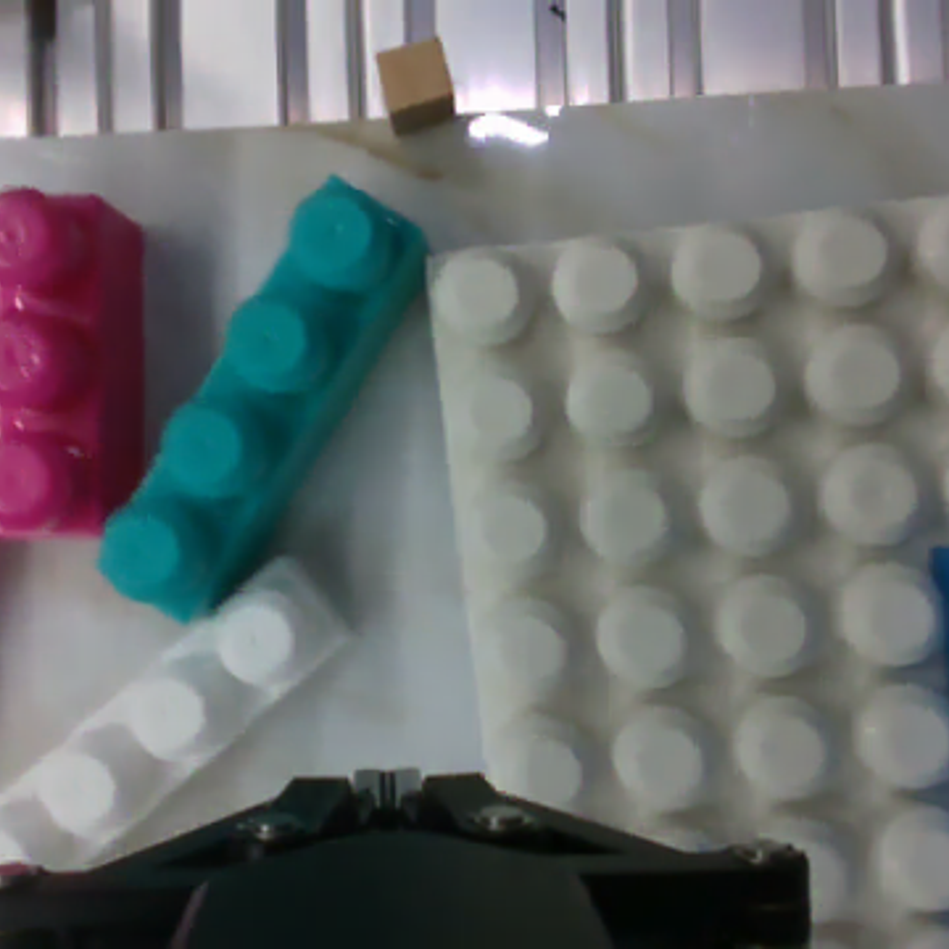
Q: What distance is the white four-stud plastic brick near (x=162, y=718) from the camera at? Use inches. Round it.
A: I'd say 13 in.
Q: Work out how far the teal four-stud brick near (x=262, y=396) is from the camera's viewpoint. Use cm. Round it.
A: Around 32 cm.
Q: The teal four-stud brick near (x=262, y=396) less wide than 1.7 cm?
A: no
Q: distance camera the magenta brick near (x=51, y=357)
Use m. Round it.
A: Depth: 0.31 m.
